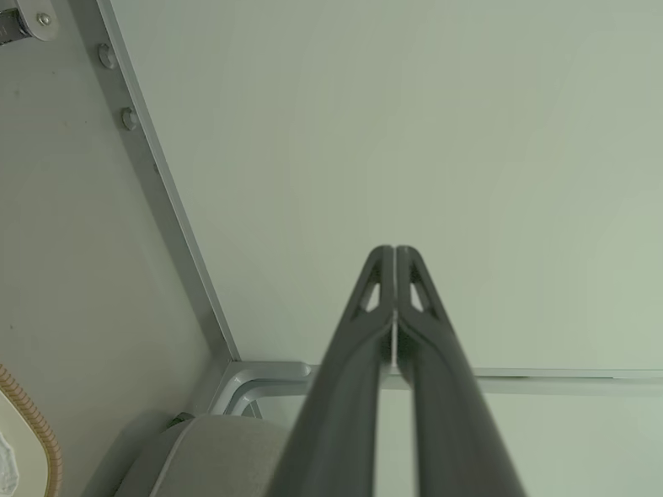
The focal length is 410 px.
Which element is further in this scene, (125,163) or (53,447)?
(125,163)

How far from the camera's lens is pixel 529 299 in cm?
70.2

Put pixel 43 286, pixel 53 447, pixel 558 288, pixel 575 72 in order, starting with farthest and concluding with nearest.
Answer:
pixel 558 288, pixel 43 286, pixel 575 72, pixel 53 447

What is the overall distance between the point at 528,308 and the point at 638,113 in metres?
0.371

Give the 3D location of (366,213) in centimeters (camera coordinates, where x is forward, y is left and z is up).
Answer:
(67.6, -6.0, 5.9)

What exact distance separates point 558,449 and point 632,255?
20.49 inches

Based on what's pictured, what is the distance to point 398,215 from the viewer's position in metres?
0.666

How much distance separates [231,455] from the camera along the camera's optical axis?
0.666 meters

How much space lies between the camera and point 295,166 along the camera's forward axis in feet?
2.146

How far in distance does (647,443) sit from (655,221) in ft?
1.847

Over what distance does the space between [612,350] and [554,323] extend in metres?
0.132

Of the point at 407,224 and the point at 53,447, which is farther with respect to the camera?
the point at 407,224

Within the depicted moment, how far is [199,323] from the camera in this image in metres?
0.939

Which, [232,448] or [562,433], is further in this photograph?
[562,433]

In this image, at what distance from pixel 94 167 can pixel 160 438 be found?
1.512ft

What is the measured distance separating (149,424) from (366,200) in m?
0.560

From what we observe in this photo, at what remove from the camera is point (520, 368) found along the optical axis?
805 mm

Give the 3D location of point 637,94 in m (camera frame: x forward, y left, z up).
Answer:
(0.478, -0.396, 0.200)

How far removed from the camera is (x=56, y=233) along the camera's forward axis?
59.7cm

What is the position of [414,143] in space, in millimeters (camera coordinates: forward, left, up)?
(593, -124, 156)

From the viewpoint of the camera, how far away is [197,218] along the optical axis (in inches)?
29.44

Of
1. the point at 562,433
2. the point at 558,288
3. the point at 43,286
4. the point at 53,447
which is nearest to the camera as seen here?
the point at 53,447

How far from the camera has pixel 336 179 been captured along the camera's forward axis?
0.653m
